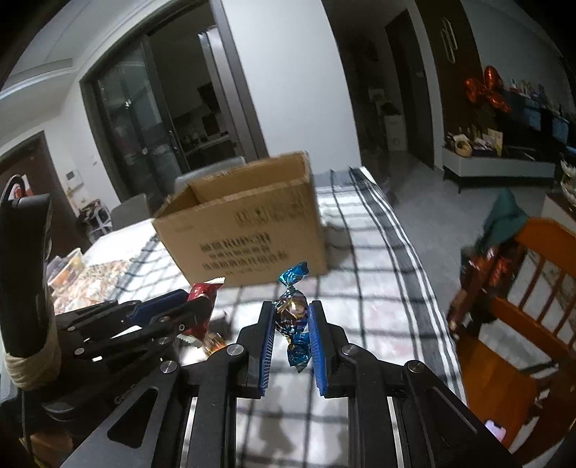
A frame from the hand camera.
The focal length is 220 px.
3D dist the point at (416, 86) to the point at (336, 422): 3170mm
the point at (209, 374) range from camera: 63mm
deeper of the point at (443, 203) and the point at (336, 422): the point at (443, 203)
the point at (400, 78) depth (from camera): 2211mm
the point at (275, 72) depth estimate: 1034mm
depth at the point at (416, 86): 1883mm
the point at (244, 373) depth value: 70mm
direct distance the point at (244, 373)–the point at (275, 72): 1471mm
